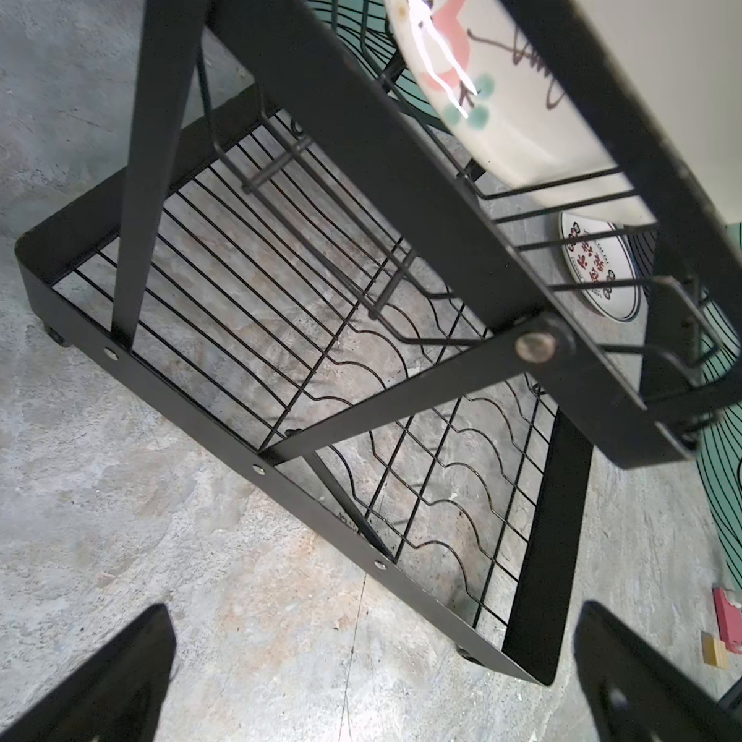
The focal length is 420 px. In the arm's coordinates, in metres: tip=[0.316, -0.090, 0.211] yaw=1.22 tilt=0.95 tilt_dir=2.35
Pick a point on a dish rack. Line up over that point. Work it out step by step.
Dish rack: pixel (431, 186)
Where the gripper would land: (203, 578)
Gap right in the image ~ -0.009 m (as if seen from straight overhead; perspective puts the point's pixel right of the landing spot)
Gap up in the image ~ 0.078 m
Image right, in the arm's axes = (cos(yaw), sin(yaw)) = (cos(1.22), sin(1.22)) = (0.344, 0.939)
Image up, in the arm's axes = (-sin(yaw), cos(yaw)) = (-0.939, 0.344)
Move = gap right * image right + gap up * image up = -0.009 * (0.344, 0.939) + 0.078 * (-0.939, 0.344) = (-0.076, 0.018) m
Goal = tip + move = (0.316, -0.090) + (-0.076, 0.018) = (0.240, -0.072) m
Length of the move = sqrt((-0.076)**2 + 0.018**2) = 0.078 m
Lined up before moving (within 0.02 m)? 0.078 >= 0.02, so no
